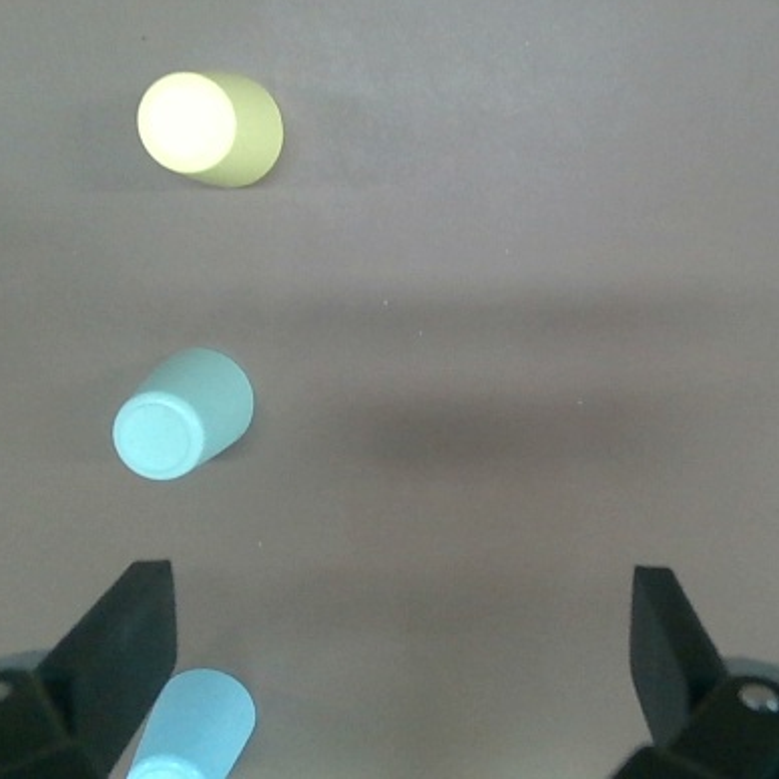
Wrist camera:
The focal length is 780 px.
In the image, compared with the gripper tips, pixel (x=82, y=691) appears lower.
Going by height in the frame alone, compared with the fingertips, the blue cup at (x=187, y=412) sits higher.
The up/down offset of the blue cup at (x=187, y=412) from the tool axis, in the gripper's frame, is 4 cm down.
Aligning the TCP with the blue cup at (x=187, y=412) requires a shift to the left.
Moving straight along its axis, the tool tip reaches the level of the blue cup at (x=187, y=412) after 30 cm.
